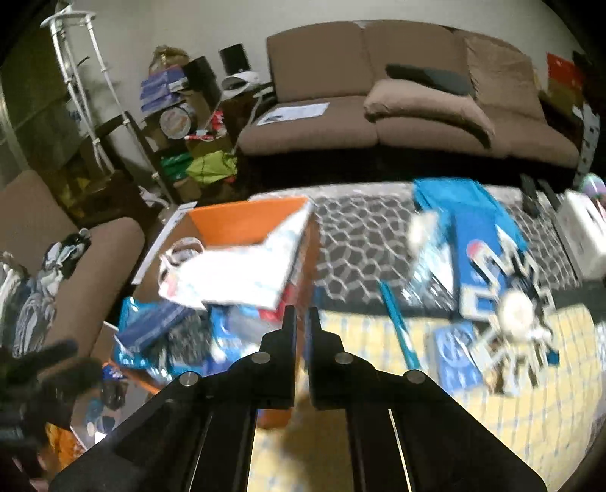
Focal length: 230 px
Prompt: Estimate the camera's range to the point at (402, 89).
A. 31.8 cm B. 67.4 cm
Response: B. 67.4 cm

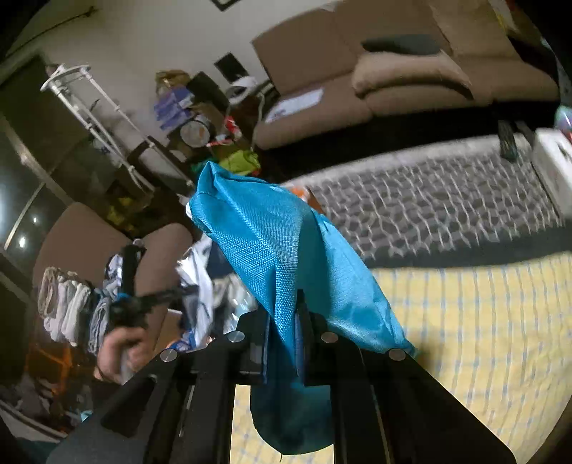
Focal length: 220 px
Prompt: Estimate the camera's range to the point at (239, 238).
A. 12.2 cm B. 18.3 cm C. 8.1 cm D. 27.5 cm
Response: A. 12.2 cm

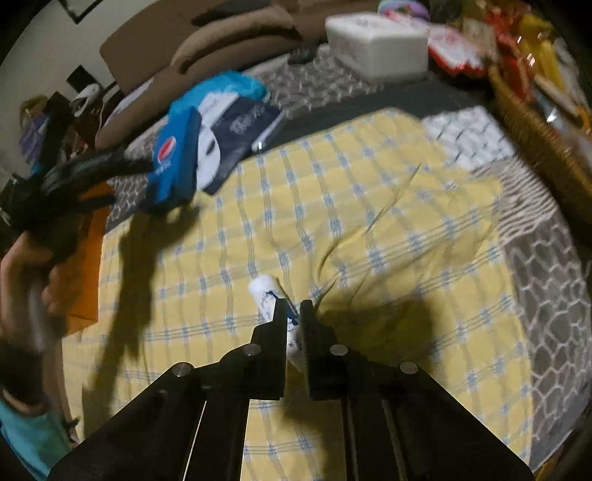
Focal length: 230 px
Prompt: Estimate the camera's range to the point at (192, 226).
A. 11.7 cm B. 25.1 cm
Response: B. 25.1 cm

